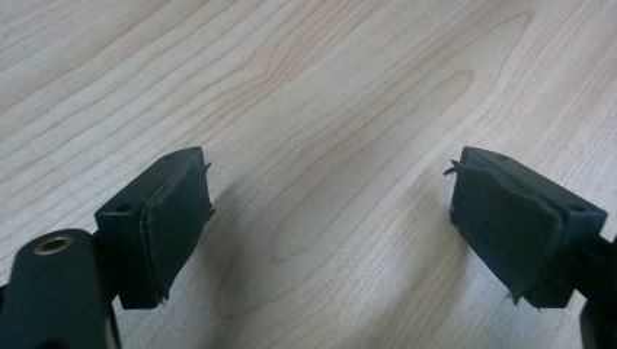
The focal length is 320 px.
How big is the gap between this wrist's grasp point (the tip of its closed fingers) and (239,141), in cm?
3.8

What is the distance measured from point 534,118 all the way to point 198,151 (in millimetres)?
124

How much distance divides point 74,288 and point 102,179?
6.9cm

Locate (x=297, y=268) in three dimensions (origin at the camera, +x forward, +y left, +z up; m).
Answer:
(0.100, 0.004, -0.030)

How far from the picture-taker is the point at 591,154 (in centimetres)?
11.6

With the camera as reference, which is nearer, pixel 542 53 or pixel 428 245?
pixel 428 245

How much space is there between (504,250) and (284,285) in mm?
61

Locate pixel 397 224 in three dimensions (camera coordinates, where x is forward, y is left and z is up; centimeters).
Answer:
(10.5, -3.0, -1.7)

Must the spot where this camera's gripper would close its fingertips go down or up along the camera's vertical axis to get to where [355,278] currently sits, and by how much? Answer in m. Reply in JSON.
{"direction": "down", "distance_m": 0.031}

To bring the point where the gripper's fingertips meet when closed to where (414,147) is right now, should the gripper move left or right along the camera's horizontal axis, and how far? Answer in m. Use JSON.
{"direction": "right", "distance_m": 0.029}

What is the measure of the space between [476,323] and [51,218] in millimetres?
140

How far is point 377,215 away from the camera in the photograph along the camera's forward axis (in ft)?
0.349

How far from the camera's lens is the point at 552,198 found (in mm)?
63

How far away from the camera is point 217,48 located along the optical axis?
133 millimetres

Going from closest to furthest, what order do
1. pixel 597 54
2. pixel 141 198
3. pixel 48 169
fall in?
pixel 141 198
pixel 48 169
pixel 597 54

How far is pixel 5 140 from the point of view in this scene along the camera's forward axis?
11.5cm

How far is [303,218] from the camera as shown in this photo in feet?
0.347

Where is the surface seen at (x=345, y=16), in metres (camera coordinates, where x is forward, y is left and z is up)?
(0.141, -0.017, 0.071)

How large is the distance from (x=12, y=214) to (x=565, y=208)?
155 millimetres

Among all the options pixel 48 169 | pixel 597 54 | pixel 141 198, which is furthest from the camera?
pixel 597 54

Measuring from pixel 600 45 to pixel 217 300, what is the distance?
0.185m

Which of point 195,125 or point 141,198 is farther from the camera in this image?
point 195,125

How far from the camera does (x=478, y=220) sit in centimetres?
8.1

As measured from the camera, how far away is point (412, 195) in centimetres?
10.9

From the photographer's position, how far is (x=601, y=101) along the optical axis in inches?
4.92

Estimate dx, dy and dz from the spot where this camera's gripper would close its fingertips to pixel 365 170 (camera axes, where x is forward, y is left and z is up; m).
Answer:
(0.001, -0.011, 0.003)
